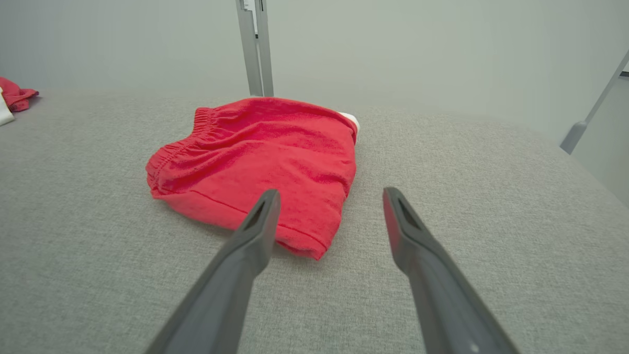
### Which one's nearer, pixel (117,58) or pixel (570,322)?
Pixel (570,322).

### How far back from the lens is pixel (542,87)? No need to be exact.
69 cm.

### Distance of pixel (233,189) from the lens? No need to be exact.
21 cm.

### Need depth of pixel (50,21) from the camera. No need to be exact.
74 cm.

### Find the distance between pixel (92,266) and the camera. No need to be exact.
19 cm.

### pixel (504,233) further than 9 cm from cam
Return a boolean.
True

